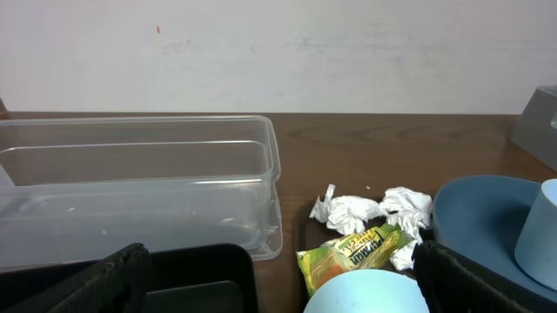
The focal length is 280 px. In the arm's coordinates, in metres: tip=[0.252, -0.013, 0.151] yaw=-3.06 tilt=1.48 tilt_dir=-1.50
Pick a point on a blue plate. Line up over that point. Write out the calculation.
Blue plate: at (482, 203)
Where the gripper would land: below the picture
Offset right in the picture ≈ 0.252 m
Offset up in the picture ≈ 0.197 m
Picture right, in the arm's axes = (cos(yaw), sin(yaw)) = (cos(-3.06), sin(-3.06)) = (-0.997, -0.082)
Picture up, in the arm's axes = (-sin(yaw), cos(yaw)) = (0.082, -0.997)
Move = offset right * picture right + offset up * picture up = 0.252 * (-0.997, -0.082) + 0.197 * (0.082, -0.997) = (-0.235, -0.217) m
New position = tip + move = (0.252, -0.013) + (-0.235, -0.217) = (0.017, -0.230) m
Length of the move = sqrt((-0.235)^2 + (-0.217)^2) = 0.320 m
Lined up before the move (within 0.02 m)? 0.320 >= 0.02, so no
